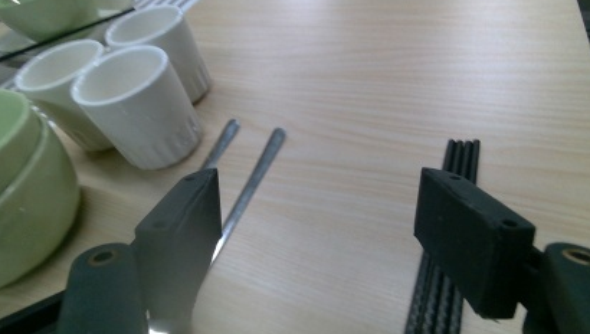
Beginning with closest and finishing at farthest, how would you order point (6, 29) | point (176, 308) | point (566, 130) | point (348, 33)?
point (176, 308)
point (566, 130)
point (348, 33)
point (6, 29)

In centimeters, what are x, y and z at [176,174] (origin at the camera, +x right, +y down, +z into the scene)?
(-8.7, 0.6, 22.9)

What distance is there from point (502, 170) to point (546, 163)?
25mm

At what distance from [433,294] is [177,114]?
18.6 centimetres

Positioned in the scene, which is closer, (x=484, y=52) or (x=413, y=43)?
(x=484, y=52)

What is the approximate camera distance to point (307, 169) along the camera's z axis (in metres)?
0.21

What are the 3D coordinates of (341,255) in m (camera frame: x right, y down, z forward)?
(0.025, 0.048, 0.171)

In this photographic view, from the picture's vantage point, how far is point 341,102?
24.9cm

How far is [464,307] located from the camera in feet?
0.48

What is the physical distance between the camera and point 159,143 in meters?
0.21

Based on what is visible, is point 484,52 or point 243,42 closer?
point 484,52

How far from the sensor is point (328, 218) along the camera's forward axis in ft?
0.61

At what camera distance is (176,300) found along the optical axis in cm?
6.7

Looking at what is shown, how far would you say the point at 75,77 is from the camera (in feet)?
0.68

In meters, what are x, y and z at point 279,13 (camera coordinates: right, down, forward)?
(-0.018, -0.179, 0.364)

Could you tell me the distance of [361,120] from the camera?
23.3 cm

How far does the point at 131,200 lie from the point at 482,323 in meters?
0.22

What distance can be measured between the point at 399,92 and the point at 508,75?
0.08 metres

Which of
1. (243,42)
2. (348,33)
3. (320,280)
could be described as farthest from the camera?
(243,42)

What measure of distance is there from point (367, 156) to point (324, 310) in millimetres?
102

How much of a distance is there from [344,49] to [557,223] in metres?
0.21

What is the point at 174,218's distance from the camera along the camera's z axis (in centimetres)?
6.7

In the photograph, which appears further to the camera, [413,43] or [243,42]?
[243,42]
